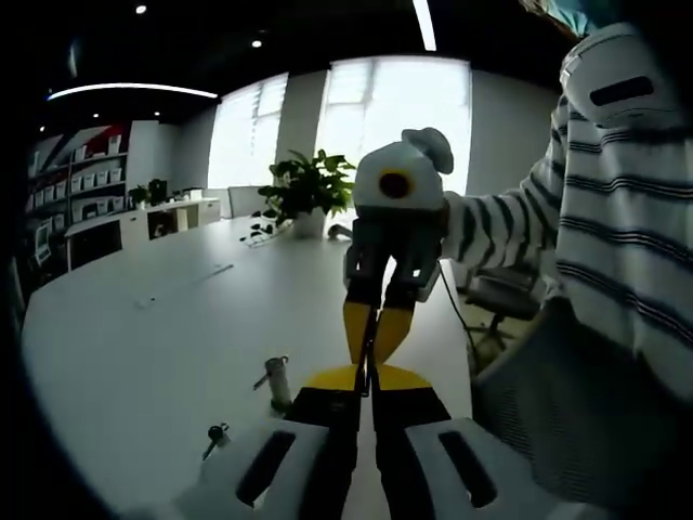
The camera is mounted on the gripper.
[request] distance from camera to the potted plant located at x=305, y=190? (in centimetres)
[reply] The depth is 82.6 cm.
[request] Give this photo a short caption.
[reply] Two yellow-tipped grippers meet over a white office table.
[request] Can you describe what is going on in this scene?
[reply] In a bright office, a person holds a white device with black and yellow jaws over a large white table, its tips close to those of a similar gripper in the foreground. A couple of small objects lie on the table, and a leafy plant stands toward its far end. Behind it are tall windows with blinds and shelves lined with pale containers.
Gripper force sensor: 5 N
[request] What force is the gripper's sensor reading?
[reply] 5 N
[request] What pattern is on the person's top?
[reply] Dark horizontal stripes on white
